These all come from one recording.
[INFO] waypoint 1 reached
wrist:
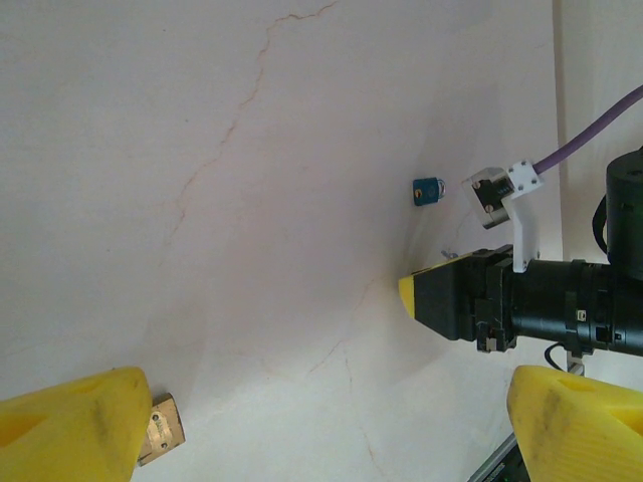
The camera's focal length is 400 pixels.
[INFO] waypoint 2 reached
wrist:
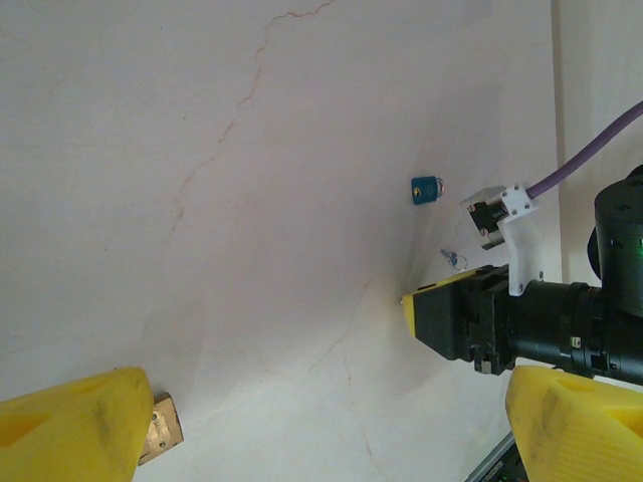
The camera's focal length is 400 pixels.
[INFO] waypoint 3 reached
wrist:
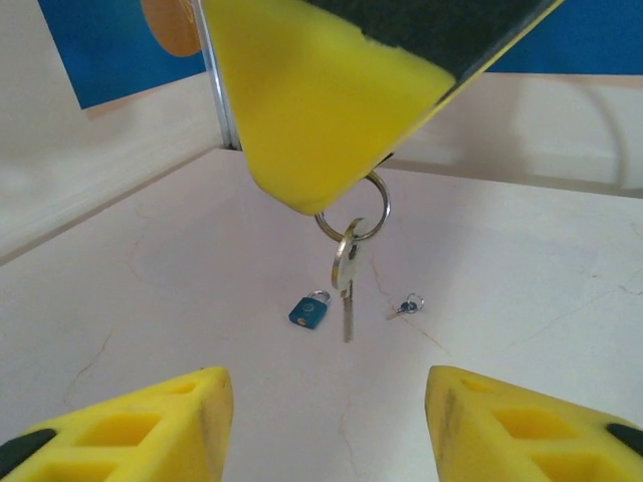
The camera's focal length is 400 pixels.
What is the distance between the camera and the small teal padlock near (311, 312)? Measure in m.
From the viewpoint of this photo, the small teal padlock near (311, 312) is 0.335 metres away.
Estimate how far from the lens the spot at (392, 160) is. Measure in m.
Measured from the camera, the spot at (392, 160) is 0.659 metres away.
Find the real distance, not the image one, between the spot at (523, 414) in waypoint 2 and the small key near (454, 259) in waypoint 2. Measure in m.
The Euclidean distance from the spot at (523, 414) in waypoint 2 to the small key near (454, 259) in waypoint 2 measures 0.334 metres.
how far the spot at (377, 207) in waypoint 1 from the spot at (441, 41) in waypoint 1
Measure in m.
A string stretched from the spot at (377, 207) in waypoint 1 to the spot at (441, 41) in waypoint 1 would measure 0.185 metres.
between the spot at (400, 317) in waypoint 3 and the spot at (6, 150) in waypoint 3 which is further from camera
Comparing the spot at (6, 150) in waypoint 3 and the spot at (400, 317) in waypoint 3, the more distant object is the spot at (6, 150) in waypoint 3.
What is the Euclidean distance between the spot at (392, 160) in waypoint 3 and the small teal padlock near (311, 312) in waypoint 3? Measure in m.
Measured point to point, the spot at (392, 160) in waypoint 3 and the small teal padlock near (311, 312) in waypoint 3 are 0.397 metres apart.
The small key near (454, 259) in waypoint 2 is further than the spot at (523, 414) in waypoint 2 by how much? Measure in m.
How much farther the small key near (454, 259) in waypoint 2 is than the spot at (523, 414) in waypoint 2 from the camera: 0.321 metres.
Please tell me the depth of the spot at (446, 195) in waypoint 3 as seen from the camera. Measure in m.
The distance between the lens and the spot at (446, 195) in waypoint 3 is 0.510 metres.
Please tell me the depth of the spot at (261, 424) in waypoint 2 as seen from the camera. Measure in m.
The range from the camera to the spot at (261, 424) in waypoint 2 is 0.270 metres.
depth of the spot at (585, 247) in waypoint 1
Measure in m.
The spot at (585, 247) in waypoint 1 sits 0.630 metres from the camera.
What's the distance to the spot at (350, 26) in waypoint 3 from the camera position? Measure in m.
The spot at (350, 26) in waypoint 3 lies at roughly 0.045 metres from the camera.
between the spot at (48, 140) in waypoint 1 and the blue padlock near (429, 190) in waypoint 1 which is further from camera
Given the spot at (48, 140) in waypoint 1 and the blue padlock near (429, 190) in waypoint 1, the farther one from the lens is the blue padlock near (429, 190) in waypoint 1.
